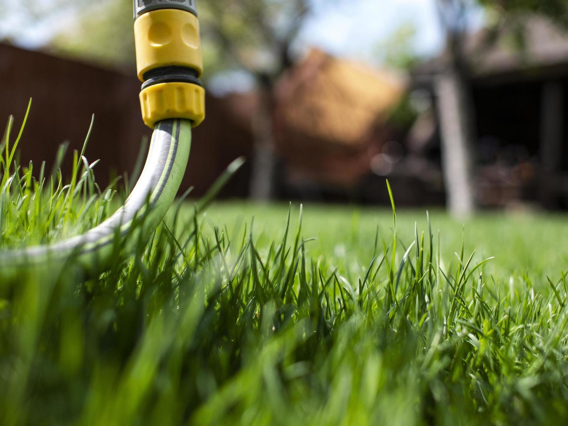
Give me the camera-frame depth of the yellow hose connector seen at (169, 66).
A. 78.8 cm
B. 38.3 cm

B. 38.3 cm

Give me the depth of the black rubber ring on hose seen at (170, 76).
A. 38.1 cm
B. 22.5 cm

A. 38.1 cm

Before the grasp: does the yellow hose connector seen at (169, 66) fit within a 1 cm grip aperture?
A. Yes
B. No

B. No

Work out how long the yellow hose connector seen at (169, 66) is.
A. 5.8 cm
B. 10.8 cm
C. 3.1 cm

A. 5.8 cm

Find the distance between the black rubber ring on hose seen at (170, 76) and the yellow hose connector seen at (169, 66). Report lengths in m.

0.005 m

